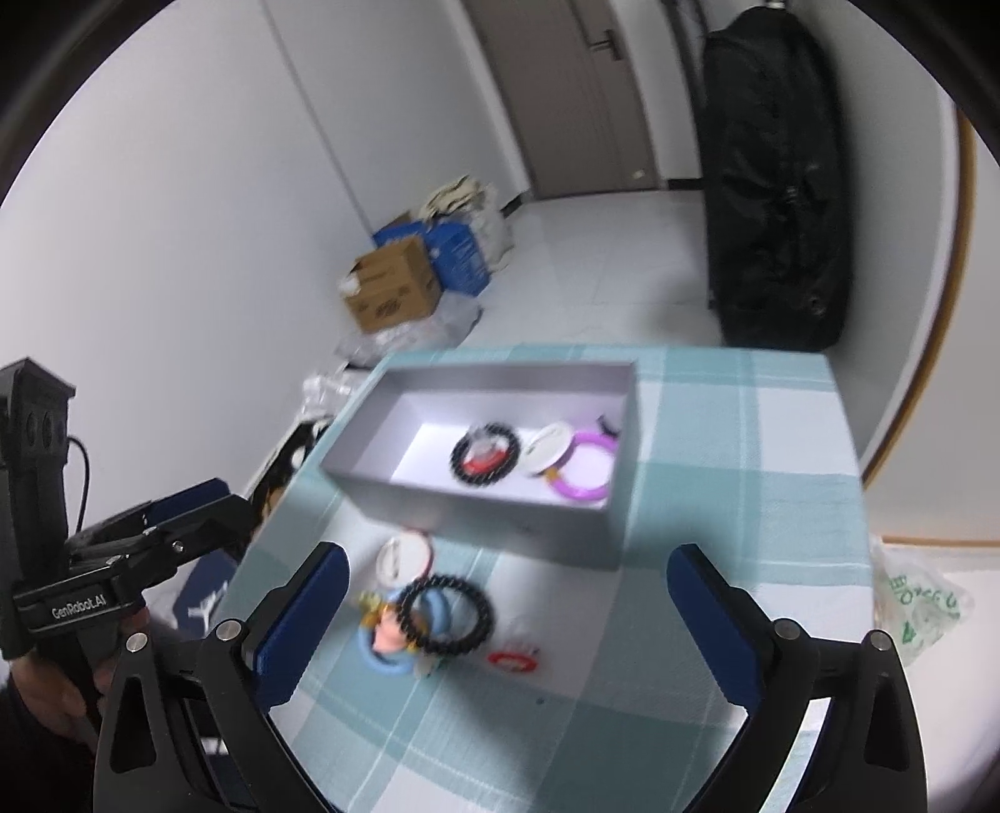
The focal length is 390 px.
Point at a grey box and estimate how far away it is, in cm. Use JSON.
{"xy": [390, 455], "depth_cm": 28.7}
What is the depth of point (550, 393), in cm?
24.2
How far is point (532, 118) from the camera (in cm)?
177.5
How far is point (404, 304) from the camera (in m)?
1.106
